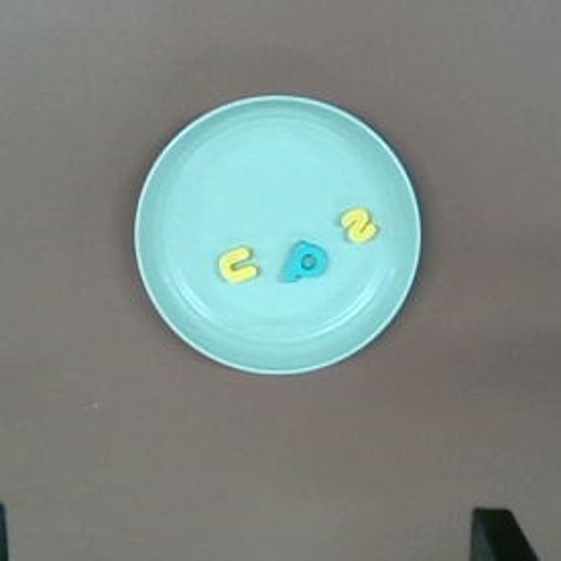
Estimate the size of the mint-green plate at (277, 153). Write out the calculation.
Physical size ≈ 20.0 cm
Edges: (135, 235), (421, 235)
Size in pixels = 421 - 135 = 286 px
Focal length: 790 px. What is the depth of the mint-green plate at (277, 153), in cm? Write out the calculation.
Distance from the camera = focal length · physical size / size in pixels = 790 · 20.0 / 286 = 55.2 cm
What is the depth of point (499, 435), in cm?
60.6
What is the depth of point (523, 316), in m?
0.586
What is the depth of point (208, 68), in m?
0.547
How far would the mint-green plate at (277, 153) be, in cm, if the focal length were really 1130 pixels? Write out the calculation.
Distance from the camera = focal length · physical size / size in pixels = 1130 · 20.0 / 286 = 79.0 cm
